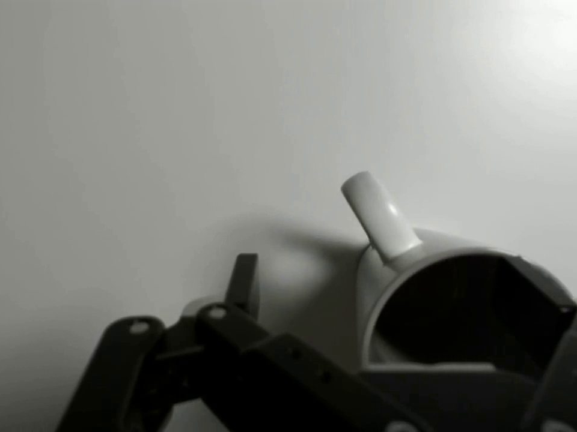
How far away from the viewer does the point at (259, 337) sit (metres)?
0.102 metres
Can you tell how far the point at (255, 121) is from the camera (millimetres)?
273 millimetres
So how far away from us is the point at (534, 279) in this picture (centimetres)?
13.5 centimetres
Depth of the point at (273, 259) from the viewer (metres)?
0.283 metres
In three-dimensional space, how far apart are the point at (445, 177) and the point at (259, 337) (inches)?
8.0 inches
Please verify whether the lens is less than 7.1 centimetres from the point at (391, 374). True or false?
false
